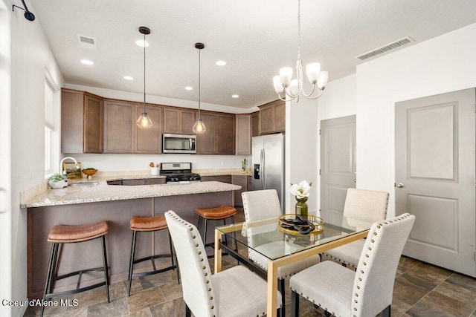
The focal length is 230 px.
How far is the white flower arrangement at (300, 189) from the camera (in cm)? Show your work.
Endpoints: (289, 188), (311, 188)
Actual span ≈ 18.2 cm
Span in pixels = 311 − 289 = 22 px
Depth = focal length × actual span / span in pixels = 230 × 18.2 / 22 = 190.3 cm
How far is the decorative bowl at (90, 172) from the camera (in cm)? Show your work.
Endpoints: (82, 171), (97, 171)
Actual span ≈ 28.0 cm
Span in pixels = 97 − 82 = 15 px
Depth = focal length × actual span / span in pixels = 230 × 28.0 / 15 = 429.3 cm
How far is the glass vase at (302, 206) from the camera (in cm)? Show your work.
Endpoints: (304, 197), (304, 218)
Actual span ≈ 18.0 cm
Span in pixels = 218 − 197 = 21 px
Depth = focal length × actual span / span in pixels = 230 × 18.0 / 21 = 197.1 cm
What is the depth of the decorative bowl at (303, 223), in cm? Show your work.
Endpoints: (278, 223), (323, 225)
Actual span ≈ 36.3 cm
Span in pixels = √((323 − 278)² + (225 − 223)²) = 45 px
Depth = focal length × actual span / span in pixels = 230 × 36.3 / 45 = 185.5 cm
